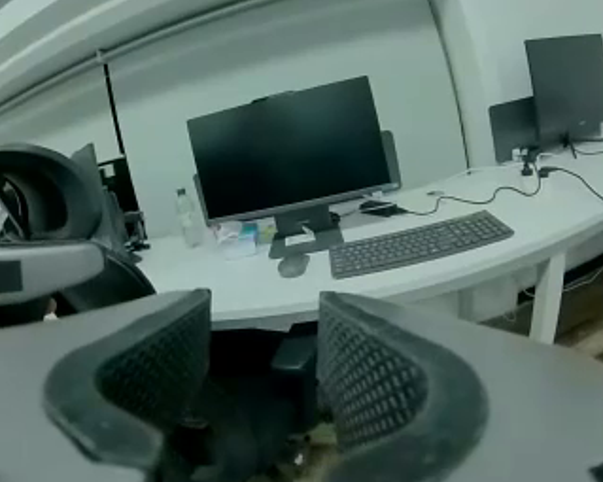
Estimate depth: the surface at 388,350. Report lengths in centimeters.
Roughly 8.2 cm from the viewpoint.

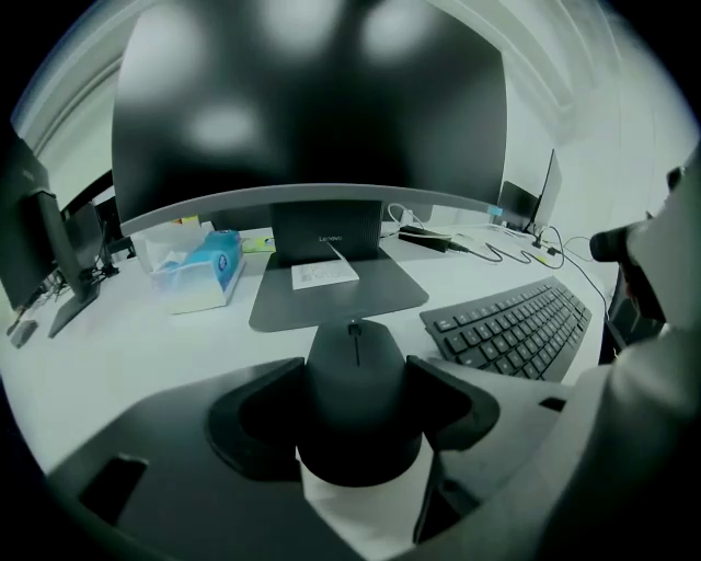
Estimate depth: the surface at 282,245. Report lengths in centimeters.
Roughly 23.6 cm from the viewpoint.

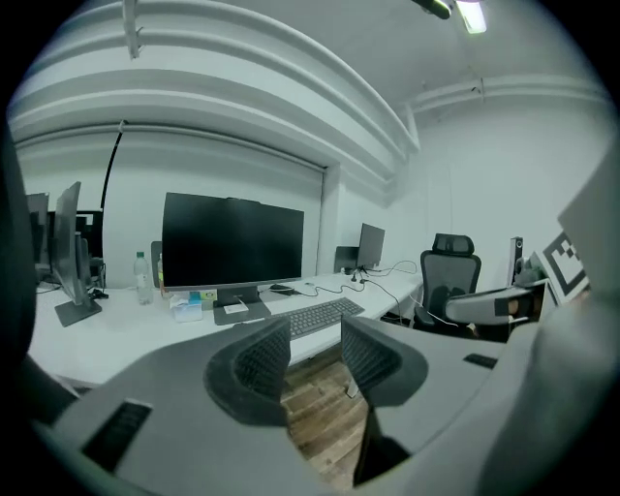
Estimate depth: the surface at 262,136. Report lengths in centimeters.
Roughly 88.7 cm from the viewpoint.

